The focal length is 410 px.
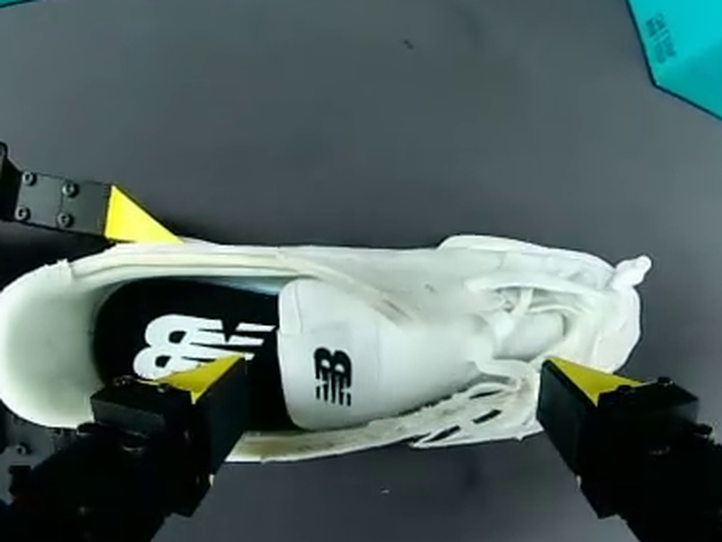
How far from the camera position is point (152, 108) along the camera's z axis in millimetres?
195

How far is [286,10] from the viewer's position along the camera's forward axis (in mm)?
212

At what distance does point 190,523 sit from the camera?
18.5 cm

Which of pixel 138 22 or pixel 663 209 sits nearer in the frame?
pixel 138 22

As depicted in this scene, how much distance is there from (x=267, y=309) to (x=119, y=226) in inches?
2.73

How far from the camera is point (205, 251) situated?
4.90 inches

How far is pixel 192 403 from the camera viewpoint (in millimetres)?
81

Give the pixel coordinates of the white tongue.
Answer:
(332, 366)

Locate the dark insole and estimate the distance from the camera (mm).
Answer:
[167,341], 154 mm

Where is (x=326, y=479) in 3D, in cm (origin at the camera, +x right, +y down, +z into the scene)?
(-2.1, 11.6, 20.2)

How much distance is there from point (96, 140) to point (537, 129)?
0.918ft

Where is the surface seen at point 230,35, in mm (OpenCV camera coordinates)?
(-83, -139, 205)

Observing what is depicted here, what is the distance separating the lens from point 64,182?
126 millimetres

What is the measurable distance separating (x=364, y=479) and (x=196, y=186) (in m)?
0.183

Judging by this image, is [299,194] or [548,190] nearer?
[299,194]

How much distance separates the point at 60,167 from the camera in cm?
18.2

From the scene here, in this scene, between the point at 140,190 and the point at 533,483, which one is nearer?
the point at 140,190

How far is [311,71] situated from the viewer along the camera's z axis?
21.3 centimetres

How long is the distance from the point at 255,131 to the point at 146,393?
165 mm
